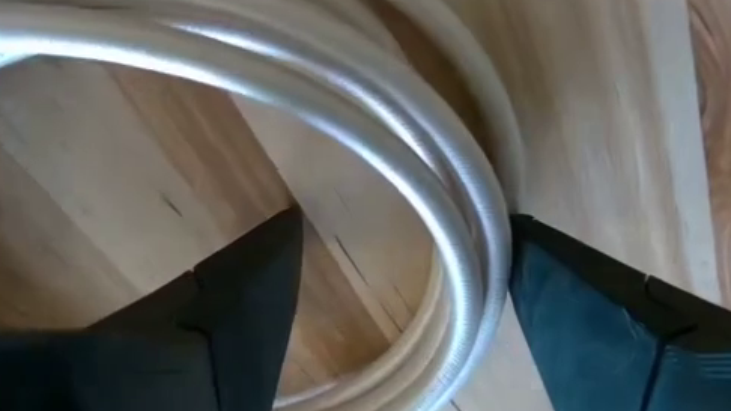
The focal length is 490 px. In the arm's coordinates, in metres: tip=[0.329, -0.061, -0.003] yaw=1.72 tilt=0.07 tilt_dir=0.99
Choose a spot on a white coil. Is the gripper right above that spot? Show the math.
White coil: at (217, 15)
Spot straight below the gripper: (410, 241)
Error right in the image ≈ -0.032 m
Error up in the image ≈ 0.052 m
Image right, in the arm's axes = (cos(yaw), sin(yaw)) = (cos(1.72), sin(1.72)) = (-0.149, 0.989)
Image up, in the arm's axes = (-sin(yaw), cos(yaw)) = (-0.989, -0.149)
Move = error right × image right + error up × image up = -0.032 × (-0.149, 0.989) + 0.052 × (-0.989, -0.149) = (-0.047, -0.039) m
Target = tip + move = (0.329, -0.061) + (-0.047, -0.039) = (0.282, -0.100) m
Length of the move = √((-0.047)² + (-0.039)²) = 0.061 m
Lined up (within 0.02 m)? 0.061 ≥ 0.02, so no
